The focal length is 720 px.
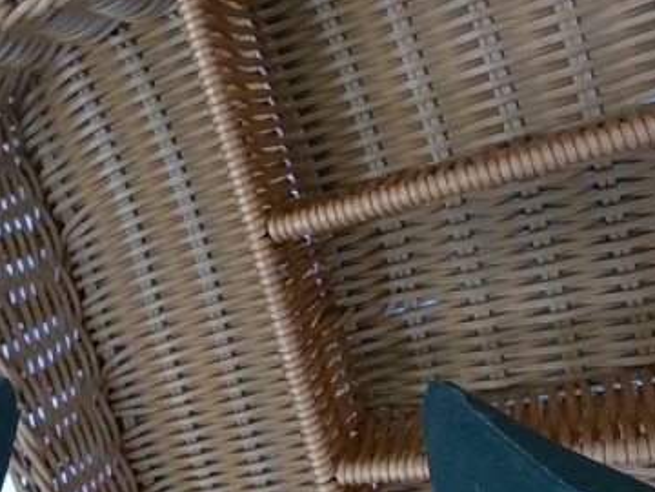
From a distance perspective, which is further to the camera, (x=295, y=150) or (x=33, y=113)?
(x=33, y=113)

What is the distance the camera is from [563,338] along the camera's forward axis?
0.257 m

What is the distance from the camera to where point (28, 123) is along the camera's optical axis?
0.944 feet

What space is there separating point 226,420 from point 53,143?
136mm

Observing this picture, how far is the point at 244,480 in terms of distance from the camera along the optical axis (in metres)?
0.298

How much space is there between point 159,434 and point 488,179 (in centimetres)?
18.4

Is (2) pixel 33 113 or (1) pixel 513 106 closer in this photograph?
(1) pixel 513 106

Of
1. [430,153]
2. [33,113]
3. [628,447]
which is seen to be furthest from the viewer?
[33,113]

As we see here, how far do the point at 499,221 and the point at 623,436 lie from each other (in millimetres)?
81

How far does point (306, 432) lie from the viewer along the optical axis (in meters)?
0.226

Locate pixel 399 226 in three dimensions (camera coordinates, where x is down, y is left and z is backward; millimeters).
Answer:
(-7, -25, -265)

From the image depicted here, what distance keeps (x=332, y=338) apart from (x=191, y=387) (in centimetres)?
7.4

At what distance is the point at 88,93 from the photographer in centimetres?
28.2

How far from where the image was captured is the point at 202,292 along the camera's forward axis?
28.7 cm

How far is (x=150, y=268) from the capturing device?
29.2 cm

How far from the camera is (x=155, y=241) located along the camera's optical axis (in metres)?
0.289

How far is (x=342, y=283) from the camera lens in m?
0.271

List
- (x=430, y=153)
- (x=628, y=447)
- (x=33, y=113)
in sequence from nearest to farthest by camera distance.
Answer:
1. (x=628, y=447)
2. (x=430, y=153)
3. (x=33, y=113)

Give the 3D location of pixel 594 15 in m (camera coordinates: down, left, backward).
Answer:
(-0.071, -0.082, -0.239)

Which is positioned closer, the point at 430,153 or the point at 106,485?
the point at 430,153

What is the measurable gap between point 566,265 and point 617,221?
0.82 inches

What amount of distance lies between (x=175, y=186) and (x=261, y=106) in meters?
0.061

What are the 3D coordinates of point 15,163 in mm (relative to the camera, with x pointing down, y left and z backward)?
(-35, 129, -285)
